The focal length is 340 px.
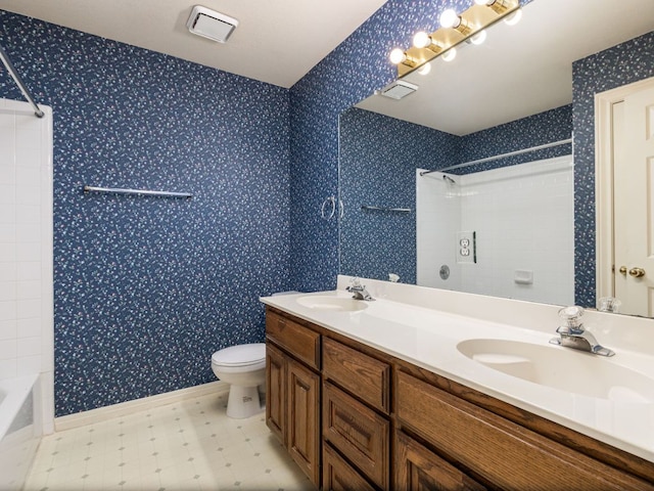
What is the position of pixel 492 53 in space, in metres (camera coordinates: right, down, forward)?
(0.68, -0.79, 1.41)

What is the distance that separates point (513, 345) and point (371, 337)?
450 mm

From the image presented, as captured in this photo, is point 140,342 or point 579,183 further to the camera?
point 140,342

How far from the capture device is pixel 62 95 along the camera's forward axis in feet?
6.83

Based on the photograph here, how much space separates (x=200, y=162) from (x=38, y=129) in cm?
93

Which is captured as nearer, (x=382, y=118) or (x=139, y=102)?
(x=382, y=118)

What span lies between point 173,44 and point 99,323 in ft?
6.21

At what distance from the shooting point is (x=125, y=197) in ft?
7.41

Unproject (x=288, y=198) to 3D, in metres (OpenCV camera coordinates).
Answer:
(-0.33, -0.40, 2.90)

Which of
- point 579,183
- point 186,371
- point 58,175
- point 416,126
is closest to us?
point 579,183

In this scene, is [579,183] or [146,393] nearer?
[579,183]

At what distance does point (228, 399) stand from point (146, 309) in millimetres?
864

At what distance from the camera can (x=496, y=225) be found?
1.40 m

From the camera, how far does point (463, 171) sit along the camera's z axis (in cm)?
153

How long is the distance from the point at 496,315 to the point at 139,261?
2.17 m

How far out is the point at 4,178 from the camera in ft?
6.40

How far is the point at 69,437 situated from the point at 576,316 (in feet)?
8.70

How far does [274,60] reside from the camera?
2457 mm

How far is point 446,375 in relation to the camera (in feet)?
2.83

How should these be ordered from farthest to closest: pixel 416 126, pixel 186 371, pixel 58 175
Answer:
pixel 186 371, pixel 58 175, pixel 416 126

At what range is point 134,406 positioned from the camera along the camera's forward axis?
90.6 inches

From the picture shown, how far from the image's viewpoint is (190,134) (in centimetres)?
247

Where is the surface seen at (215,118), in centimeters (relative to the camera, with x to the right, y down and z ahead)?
(-84, -96, 257)
